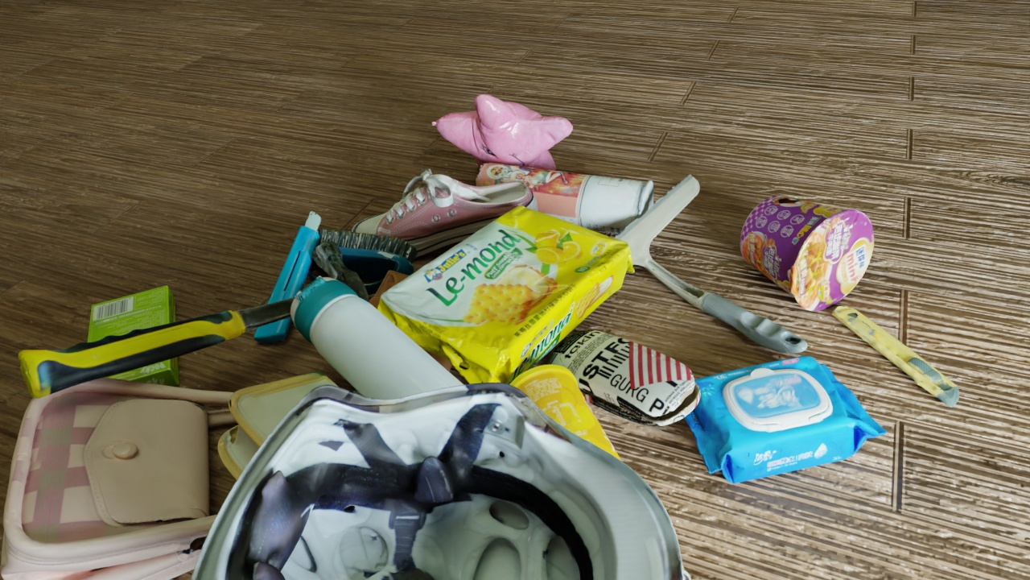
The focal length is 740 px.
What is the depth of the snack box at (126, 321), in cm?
79.4
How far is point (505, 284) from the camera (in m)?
0.705
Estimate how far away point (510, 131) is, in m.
0.943
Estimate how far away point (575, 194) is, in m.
0.888
